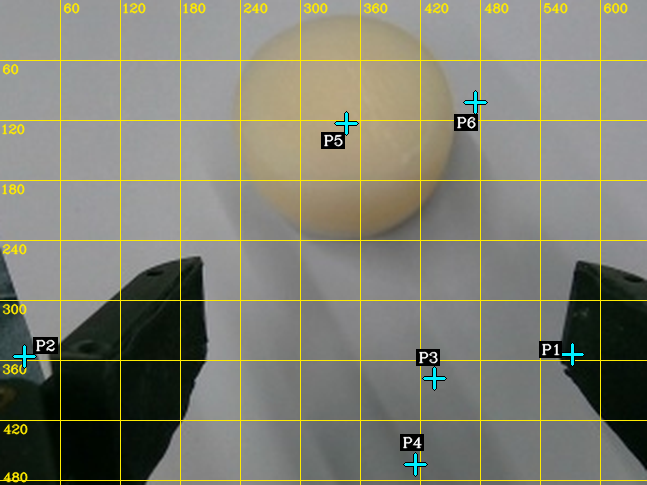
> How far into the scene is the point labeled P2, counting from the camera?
about 26.3 centimeters
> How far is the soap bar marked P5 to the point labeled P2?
about 23.9 centimeters
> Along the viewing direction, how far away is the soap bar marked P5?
about 12.8 centimeters
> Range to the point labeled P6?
about 17.0 centimeters
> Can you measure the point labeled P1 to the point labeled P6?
about 11.0 centimeters
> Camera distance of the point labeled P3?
about 14.3 centimeters
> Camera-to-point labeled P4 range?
about 13.6 centimeters
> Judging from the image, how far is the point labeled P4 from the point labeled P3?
about 2.6 centimeters
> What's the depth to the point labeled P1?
about 8.9 centimeters
